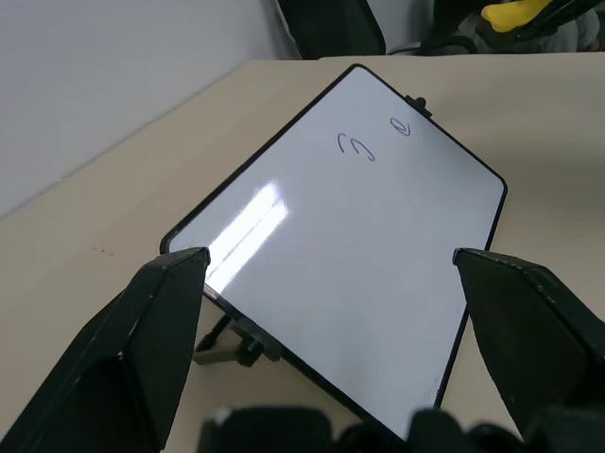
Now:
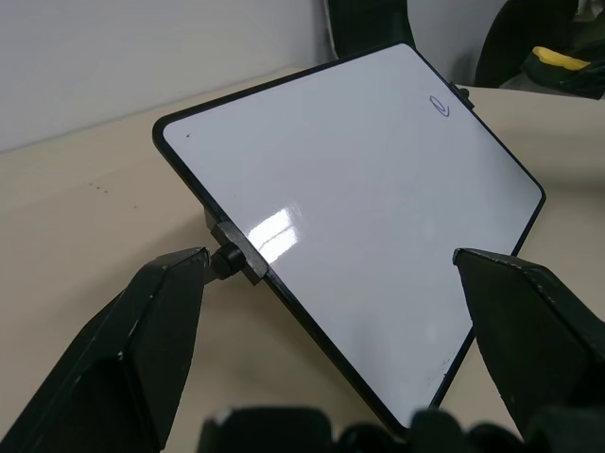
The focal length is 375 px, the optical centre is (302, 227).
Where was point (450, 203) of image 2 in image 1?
[423, 226]
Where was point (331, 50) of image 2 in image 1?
[285, 32]
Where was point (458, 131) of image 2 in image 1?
[421, 147]
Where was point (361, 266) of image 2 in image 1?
[357, 314]
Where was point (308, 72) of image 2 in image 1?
[278, 138]
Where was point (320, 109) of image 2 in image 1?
[296, 172]
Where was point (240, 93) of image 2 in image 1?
[225, 185]
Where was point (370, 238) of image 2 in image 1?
[360, 286]
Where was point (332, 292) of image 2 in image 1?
[338, 346]
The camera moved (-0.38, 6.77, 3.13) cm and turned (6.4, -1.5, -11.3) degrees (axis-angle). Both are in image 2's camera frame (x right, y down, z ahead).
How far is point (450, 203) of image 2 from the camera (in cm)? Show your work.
In image 1: (423, 226)
Lens distortion: small
Corrected for the turn = (423, 226) rotated by (-6.4, 1.5, 11.3) degrees = (429, 293)
Disparity in y = 293 - 203 = 90 px
Pixels from centre = 293 - 227 = 66 px
Depth = (focal length * move down - pixels from centre * move ahead) / disparity = (375 * 6.77 - 66 * 3.13) / 90 = (2538.75 - 206.58) / 90 = 2332.17 / 90 = 25.9 cm
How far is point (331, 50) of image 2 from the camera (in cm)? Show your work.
In image 1: (285, 32)
Lens distortion: small
Corrected for the turn = (285, 32) rotated by (-6.4, 1.5, 11.3) degrees = (328, 84)
Disparity in y = 84 - 50 = 34 px
Pixels from centre = 84 - 227 = -143 px
Depth = (focal length * move down - pixels from centre * move ahead) / disparity = (375 * 6.77 - (-143) * 3.13) / 34 = (2538.75 - (-447.59)) / 34 = 2986.34 / 34 = 87.8 cm
